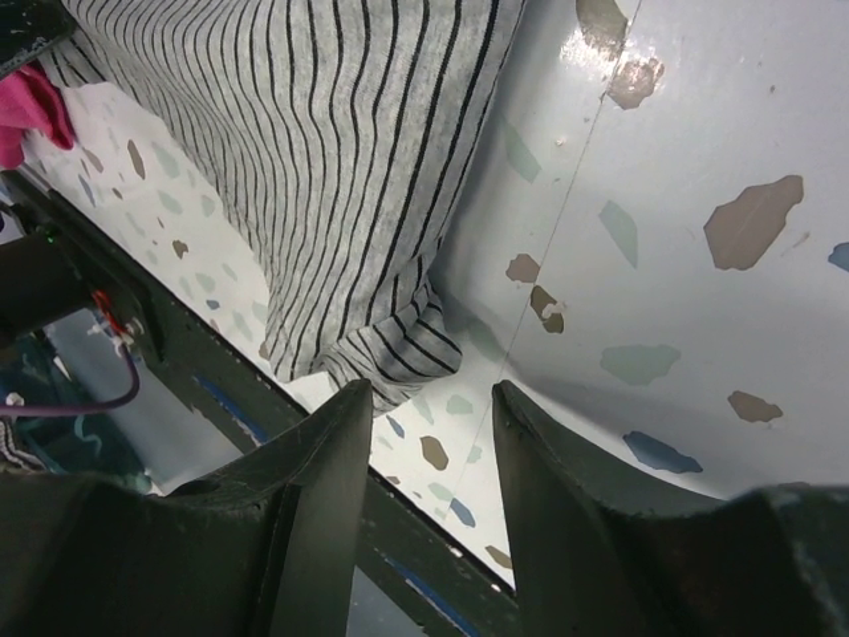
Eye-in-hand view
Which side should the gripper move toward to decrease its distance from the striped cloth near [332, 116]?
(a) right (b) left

b

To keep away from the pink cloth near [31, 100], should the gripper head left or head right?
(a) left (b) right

b

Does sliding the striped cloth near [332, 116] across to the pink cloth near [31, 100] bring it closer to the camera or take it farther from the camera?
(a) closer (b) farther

b

